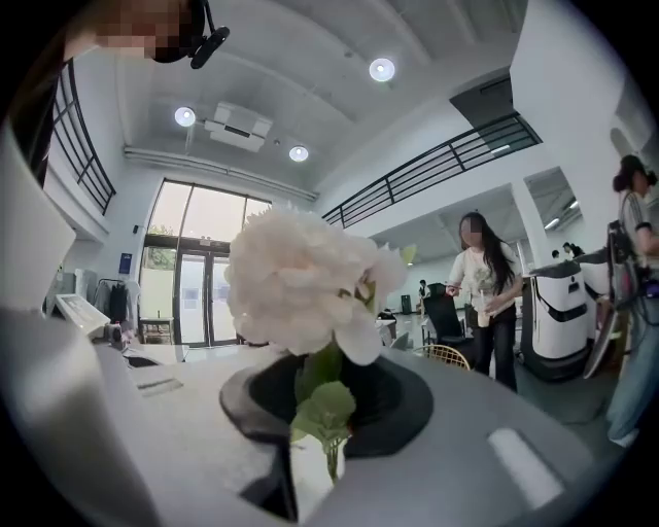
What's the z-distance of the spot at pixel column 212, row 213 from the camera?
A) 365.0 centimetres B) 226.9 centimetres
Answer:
A
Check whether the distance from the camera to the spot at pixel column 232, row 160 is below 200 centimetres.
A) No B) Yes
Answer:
A
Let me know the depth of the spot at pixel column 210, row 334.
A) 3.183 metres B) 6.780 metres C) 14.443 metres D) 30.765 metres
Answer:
A
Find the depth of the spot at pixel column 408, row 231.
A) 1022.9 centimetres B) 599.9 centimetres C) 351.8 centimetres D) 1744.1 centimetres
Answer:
C
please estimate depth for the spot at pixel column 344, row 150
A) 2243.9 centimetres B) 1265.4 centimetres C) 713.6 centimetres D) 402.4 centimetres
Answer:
D
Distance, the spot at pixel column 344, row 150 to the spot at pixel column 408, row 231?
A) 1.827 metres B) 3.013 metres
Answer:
B
